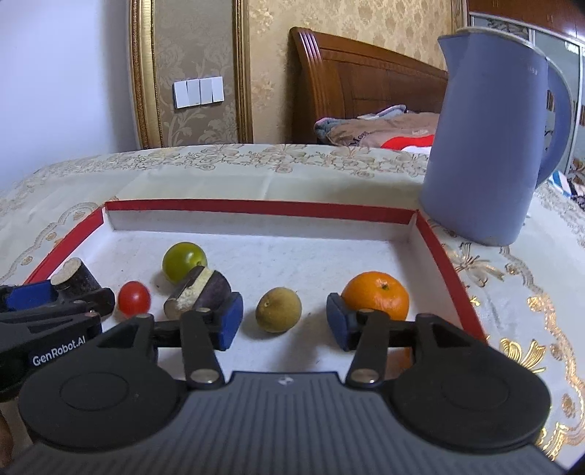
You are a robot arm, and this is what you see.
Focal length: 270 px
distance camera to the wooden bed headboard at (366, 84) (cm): 118.4
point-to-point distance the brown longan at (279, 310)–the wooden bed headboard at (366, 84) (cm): 135.8
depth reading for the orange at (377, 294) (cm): 14.7
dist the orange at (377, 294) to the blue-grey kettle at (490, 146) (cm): 20.7
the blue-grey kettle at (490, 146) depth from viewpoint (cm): 20.8
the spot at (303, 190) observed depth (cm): 33.9
